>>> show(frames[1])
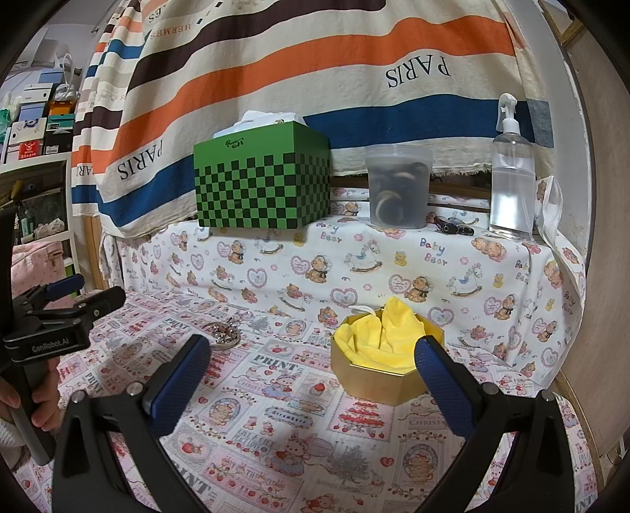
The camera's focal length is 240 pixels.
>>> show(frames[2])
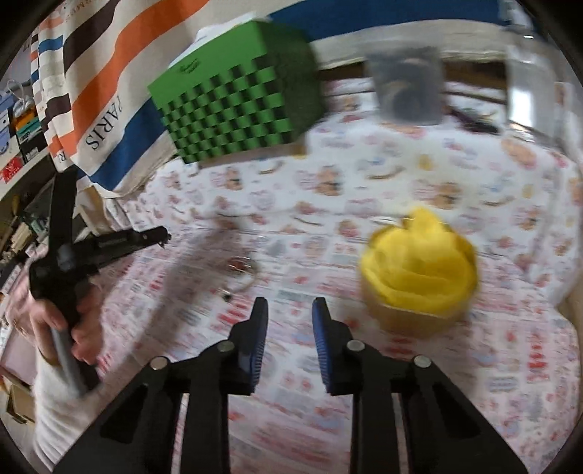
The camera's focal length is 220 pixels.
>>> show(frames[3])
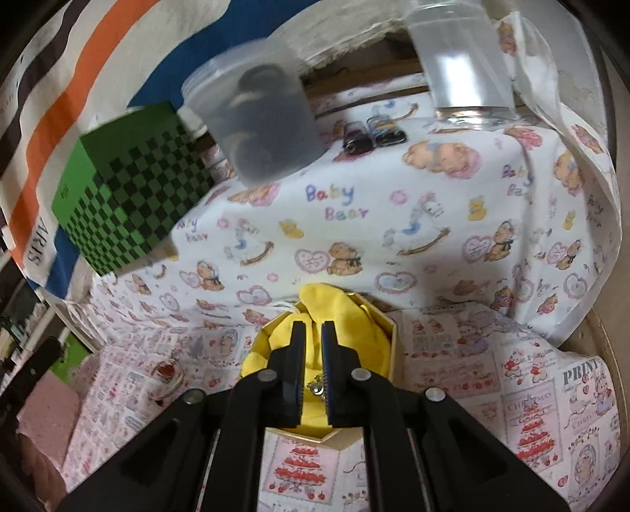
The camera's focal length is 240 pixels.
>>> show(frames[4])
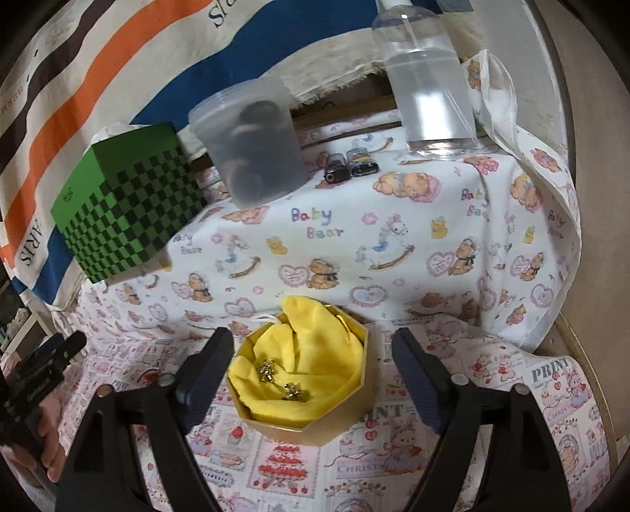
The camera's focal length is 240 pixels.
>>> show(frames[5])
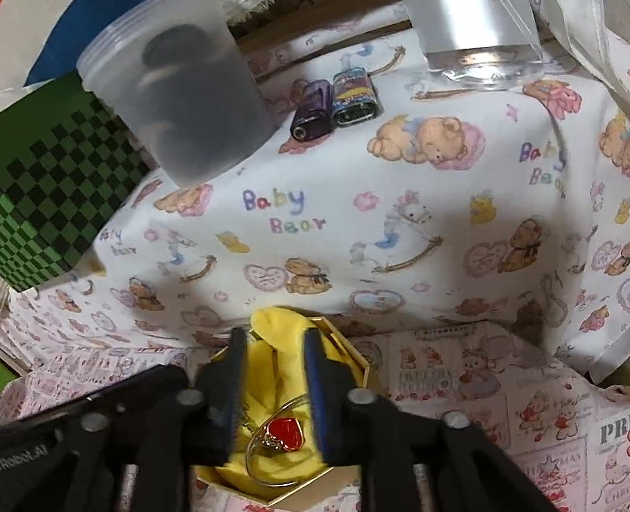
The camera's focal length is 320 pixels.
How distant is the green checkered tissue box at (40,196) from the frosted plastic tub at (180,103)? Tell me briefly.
Best guess: 13.0 centimetres.

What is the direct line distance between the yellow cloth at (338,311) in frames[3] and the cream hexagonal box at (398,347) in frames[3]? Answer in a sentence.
That's roughly 5.6 centimetres.

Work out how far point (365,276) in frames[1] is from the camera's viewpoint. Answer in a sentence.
Its depth is about 30.0 centimetres.

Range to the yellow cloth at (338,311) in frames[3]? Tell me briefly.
Estimated at 18.8 centimetres.

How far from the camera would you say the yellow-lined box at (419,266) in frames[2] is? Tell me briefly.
Depth: 20.4 centimetres.

